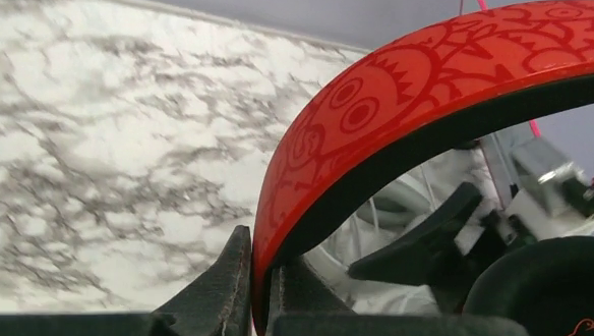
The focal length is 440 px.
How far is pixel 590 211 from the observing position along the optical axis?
279 mm

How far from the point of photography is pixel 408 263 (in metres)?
0.361

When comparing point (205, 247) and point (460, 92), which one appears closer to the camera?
point (460, 92)

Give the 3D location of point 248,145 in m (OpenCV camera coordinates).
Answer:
(-0.070, -0.033, 0.639)

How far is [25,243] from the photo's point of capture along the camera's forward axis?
1.503 feet

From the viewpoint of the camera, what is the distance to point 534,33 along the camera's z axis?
8.6 cm

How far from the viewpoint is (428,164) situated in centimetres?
78.7

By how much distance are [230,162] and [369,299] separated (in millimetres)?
273

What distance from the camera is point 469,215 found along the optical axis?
0.344m

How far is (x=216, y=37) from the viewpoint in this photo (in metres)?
0.703

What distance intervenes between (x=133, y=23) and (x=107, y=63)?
8.7 centimetres

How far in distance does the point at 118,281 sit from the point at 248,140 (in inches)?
10.42

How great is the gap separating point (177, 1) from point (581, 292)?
2.212 ft

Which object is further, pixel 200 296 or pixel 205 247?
pixel 205 247

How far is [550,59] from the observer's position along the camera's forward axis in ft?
0.261

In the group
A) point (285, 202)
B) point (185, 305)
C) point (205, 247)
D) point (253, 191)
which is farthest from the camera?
point (253, 191)

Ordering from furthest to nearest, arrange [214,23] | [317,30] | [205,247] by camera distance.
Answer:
[317,30] → [214,23] → [205,247]

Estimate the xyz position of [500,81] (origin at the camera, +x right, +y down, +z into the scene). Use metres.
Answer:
(0.036, -0.015, 0.079)

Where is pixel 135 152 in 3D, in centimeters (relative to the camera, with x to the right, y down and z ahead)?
(-20.6, -2.0, 55.8)

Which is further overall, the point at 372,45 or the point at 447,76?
the point at 372,45

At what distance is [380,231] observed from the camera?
67.0 cm

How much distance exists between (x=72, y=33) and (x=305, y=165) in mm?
611

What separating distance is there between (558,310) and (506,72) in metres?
0.137
